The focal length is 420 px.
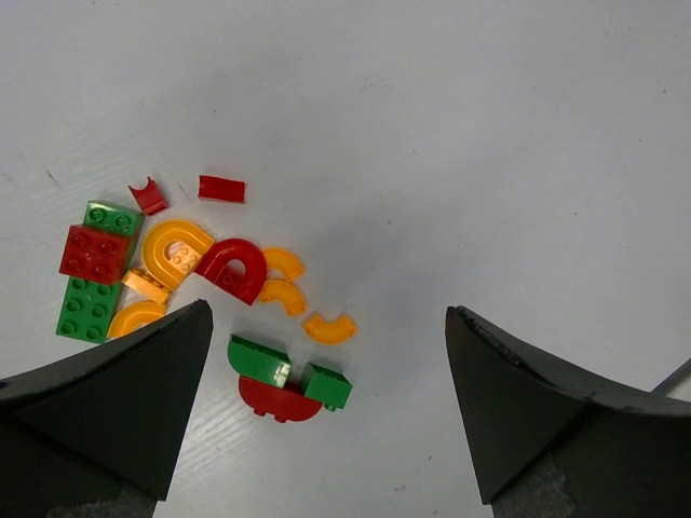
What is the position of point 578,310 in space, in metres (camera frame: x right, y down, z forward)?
(0.219, 0.045, 0.392)

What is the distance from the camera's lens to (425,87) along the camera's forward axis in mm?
355

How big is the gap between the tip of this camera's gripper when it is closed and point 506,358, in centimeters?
6.8

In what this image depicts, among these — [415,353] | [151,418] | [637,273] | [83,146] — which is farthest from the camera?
[637,273]

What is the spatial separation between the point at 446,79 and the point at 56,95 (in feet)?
0.979

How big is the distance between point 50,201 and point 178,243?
0.090 metres

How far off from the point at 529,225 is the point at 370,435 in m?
0.230

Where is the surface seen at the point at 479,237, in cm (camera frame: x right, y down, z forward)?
(11.8, -2.1, 36.8)

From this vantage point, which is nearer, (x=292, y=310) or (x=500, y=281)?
(x=292, y=310)

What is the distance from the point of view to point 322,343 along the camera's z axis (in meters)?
0.336

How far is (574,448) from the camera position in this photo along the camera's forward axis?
6.9 centimetres

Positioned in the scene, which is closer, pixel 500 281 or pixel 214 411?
pixel 214 411

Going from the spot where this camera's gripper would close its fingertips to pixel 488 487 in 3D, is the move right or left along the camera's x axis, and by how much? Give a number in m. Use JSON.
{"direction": "right", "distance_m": 0.044}

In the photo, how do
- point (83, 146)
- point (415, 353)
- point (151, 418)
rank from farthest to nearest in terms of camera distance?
1. point (415, 353)
2. point (83, 146)
3. point (151, 418)

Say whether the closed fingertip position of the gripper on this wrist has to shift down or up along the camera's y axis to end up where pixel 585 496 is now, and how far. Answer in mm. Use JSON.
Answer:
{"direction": "down", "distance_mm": 21}

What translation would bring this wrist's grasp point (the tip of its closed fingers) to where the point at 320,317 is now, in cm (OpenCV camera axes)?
(-1.3, 2.6, 18.1)

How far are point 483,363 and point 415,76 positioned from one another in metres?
0.303

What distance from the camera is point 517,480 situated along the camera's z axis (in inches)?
3.58

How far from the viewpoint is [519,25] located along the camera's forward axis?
376 mm

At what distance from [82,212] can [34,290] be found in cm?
6.3

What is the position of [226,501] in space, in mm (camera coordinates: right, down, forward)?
(-90, 183, 319)

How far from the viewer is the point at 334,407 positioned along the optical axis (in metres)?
0.310

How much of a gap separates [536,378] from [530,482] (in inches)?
0.85

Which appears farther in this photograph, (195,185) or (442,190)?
(442,190)

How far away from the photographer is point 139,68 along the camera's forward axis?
0.303m

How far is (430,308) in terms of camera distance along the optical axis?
0.357m

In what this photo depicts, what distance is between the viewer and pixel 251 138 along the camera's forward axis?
0.322 m
